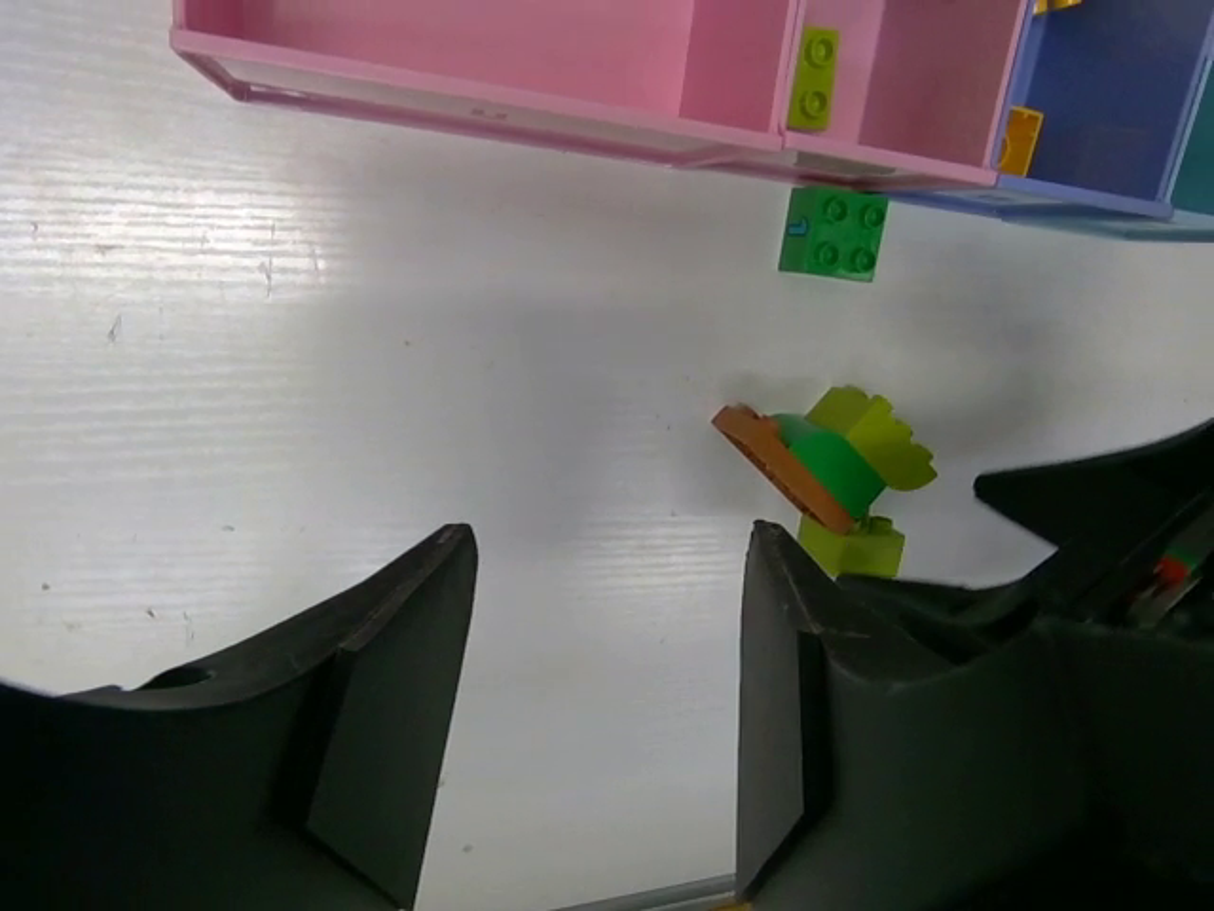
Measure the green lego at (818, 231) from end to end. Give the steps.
True size ≈ 3.6 cm
Edges: (785, 226), (881, 241)
Size in pixels = sqrt((881 - 785)^2 + (241 - 226)^2) = 97 px
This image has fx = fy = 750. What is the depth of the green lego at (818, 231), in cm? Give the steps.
Depth = focal length * true size / size in pixels = 750 * 3.6 / 97 = 27.8 cm
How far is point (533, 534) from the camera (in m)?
0.296
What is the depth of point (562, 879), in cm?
35.1
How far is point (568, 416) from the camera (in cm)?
28.6
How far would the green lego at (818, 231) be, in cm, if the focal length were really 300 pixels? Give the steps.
Depth = focal length * true size / size in pixels = 300 * 3.6 / 97 = 11.1 cm
